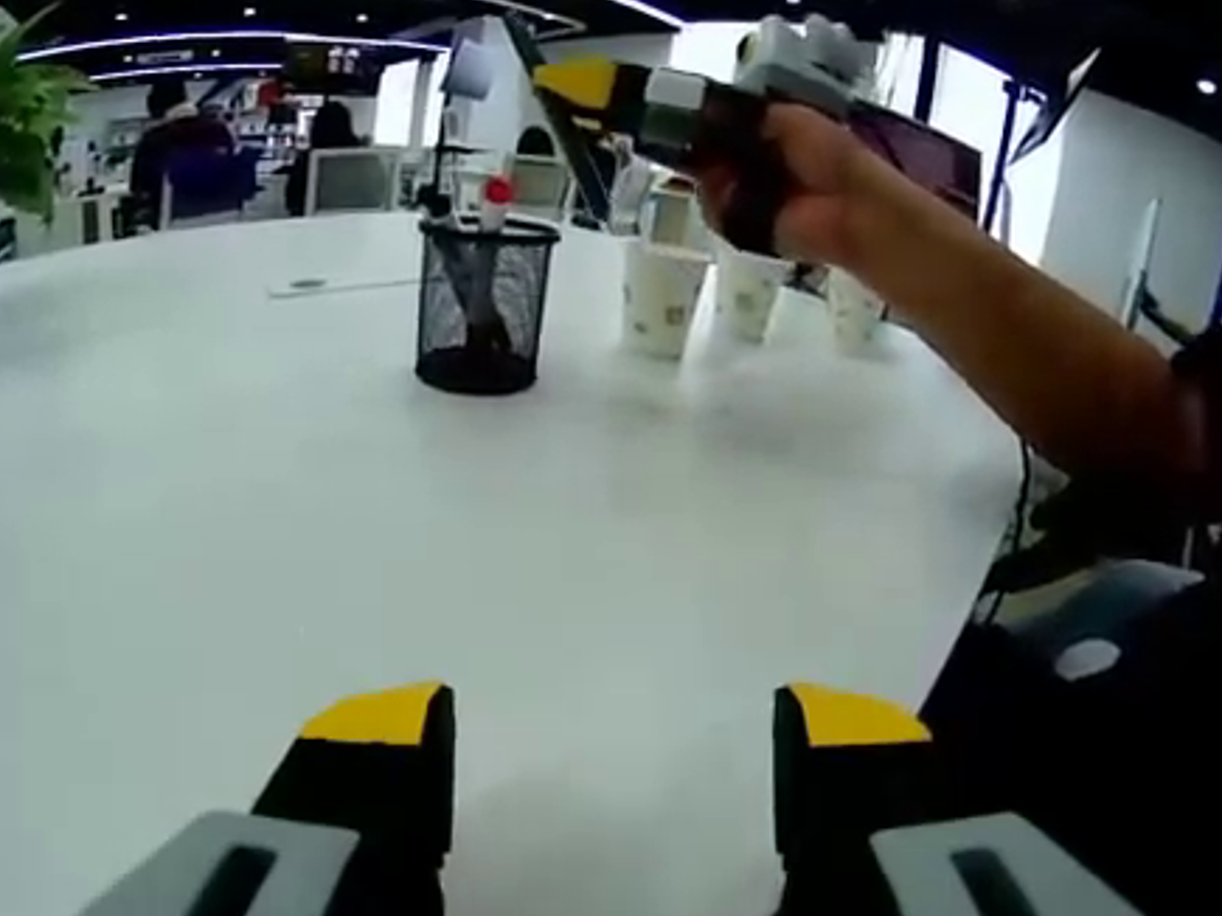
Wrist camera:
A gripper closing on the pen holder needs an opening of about 8 centimeters.
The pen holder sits 33 centimeters from the camera.
